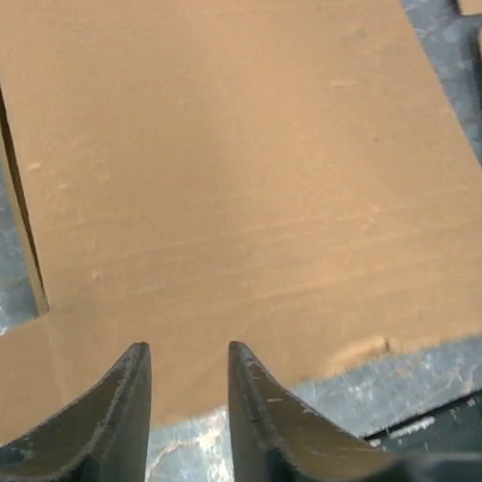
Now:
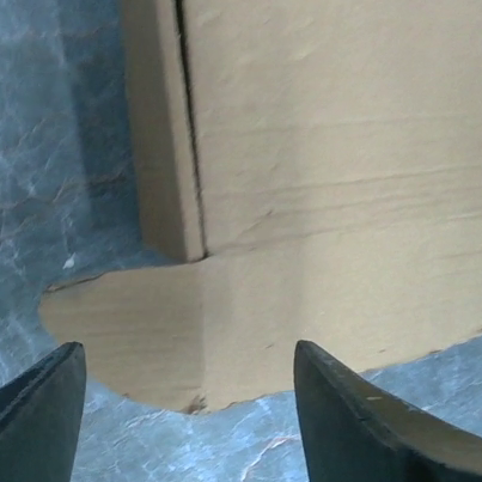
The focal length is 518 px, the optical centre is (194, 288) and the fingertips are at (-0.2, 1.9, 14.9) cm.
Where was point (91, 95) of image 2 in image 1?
[6, 229]
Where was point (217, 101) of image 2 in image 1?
[45, 211]
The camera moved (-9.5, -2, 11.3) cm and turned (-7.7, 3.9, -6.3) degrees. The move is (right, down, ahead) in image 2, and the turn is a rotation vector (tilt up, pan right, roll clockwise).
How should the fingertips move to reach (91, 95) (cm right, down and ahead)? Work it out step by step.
In image 1: (6, 229)
Lens distortion: small
Without the rotation = (6, 229) rotated by (7.7, -3.9, 6.3) degrees = (-29, 131)
Disparity in x = -29 - 91 = -120 px
Pixels from centre = -29 - 194 = -223 px
Depth = (focal length × move right - pixels from centre × move ahead) / disparity = (518 × (-9.5) - (-223) × 11.3) / (-120) = (-4921 - (-2519.9)) / (-120) = -2401.1 / (-120) = 20.0 cm
Right of the camera = (x - centre x) × depth / focal length = (91 - 194) × 20.0 / 518 = -4.0 cm
Down from the camera = (y - centre y) × depth / focal length = (95 - 288) × 20.0 / 518 = -7.5 cm
Offset = (right, down, depth) - fingertips = (-4.0, -7.5, 20.0) - (-0.2, 1.9, 14.9) = (-3.8, -9.4, 5.1) cm
Between the fingers? no
